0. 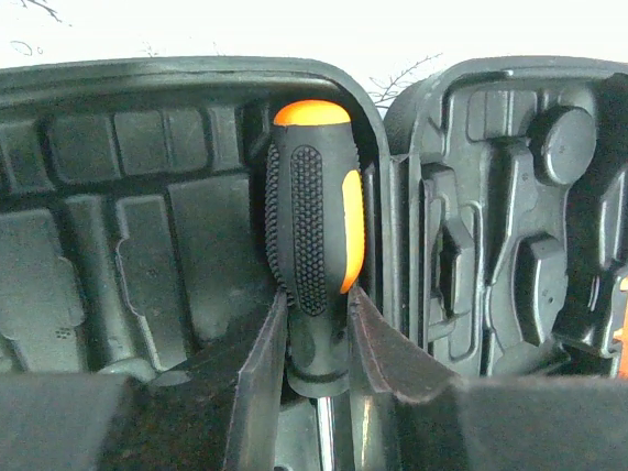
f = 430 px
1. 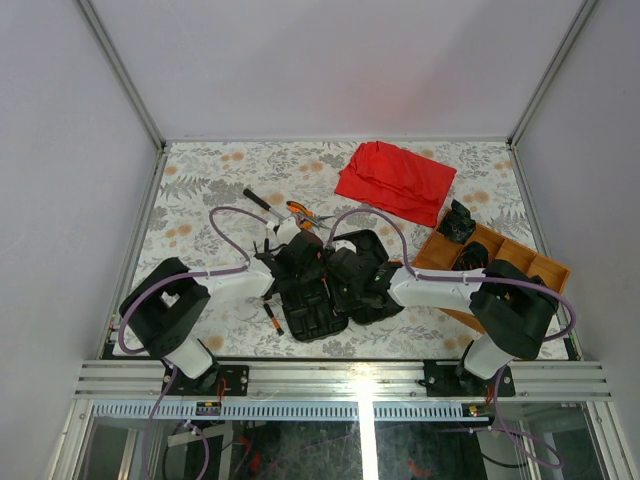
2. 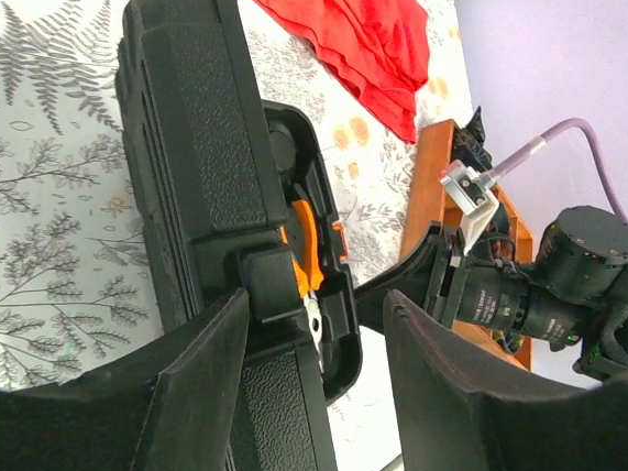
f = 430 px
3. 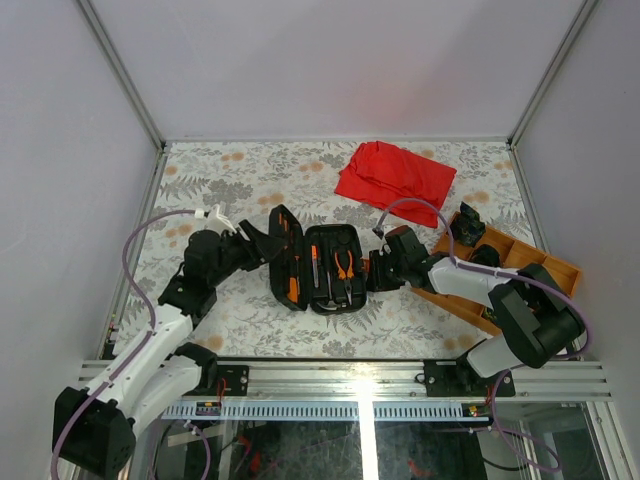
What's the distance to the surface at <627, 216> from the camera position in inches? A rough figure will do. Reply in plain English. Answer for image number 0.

About 8 inches.

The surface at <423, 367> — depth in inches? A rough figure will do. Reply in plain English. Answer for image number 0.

The depth is 3 inches.

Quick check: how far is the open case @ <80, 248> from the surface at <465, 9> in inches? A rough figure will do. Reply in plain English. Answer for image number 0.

I'd say 7 inches.

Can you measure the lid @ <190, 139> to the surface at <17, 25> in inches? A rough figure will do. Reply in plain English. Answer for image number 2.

About 8 inches.

